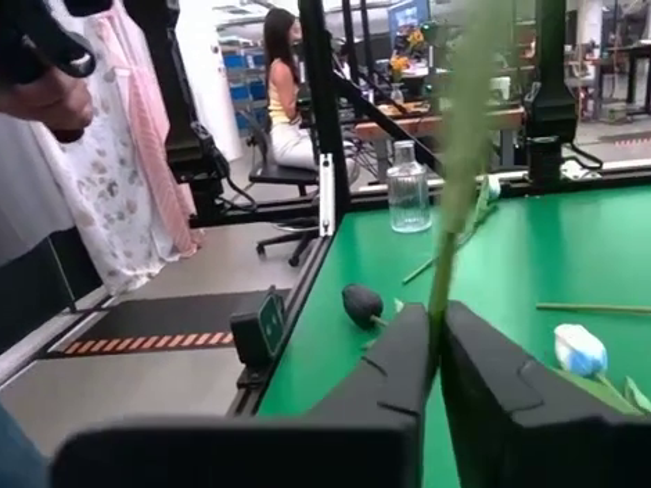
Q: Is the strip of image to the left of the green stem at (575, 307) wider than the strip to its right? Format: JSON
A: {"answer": "yes"}
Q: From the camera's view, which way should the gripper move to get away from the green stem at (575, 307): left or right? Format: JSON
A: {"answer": "left"}
